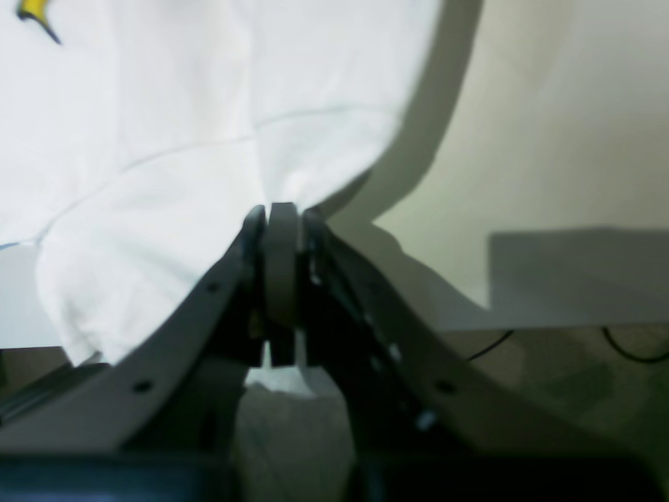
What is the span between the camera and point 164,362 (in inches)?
2.44

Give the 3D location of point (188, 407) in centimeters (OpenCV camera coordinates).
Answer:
(-2.3, 2.5, 6.0)

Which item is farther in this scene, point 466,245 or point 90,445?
point 466,245

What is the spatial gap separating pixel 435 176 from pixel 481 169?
0.014 meters

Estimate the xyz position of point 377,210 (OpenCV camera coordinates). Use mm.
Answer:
(15, -15, 140)

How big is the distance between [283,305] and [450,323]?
73 mm

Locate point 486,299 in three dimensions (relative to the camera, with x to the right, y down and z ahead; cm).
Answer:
(5.2, 1.7, 13.4)

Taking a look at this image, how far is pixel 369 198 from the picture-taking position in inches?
5.50

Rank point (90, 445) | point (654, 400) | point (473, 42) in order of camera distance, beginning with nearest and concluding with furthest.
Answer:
point (90, 445) → point (473, 42) → point (654, 400)

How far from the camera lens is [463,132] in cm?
12.5

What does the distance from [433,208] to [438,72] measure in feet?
0.143

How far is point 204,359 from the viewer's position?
0.065 meters

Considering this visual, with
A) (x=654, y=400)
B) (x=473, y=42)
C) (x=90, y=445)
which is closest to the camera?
(x=90, y=445)

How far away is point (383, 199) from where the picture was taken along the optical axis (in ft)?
0.456

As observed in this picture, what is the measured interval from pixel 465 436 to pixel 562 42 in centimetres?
11.2

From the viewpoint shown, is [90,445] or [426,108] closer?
[90,445]

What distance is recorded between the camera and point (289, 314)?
0.306 feet

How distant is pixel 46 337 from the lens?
0.252 m

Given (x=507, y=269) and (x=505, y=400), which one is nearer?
(x=505, y=400)

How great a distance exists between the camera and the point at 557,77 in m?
0.112

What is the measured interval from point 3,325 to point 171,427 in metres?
0.307

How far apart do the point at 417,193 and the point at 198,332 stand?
92mm

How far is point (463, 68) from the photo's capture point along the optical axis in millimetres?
121
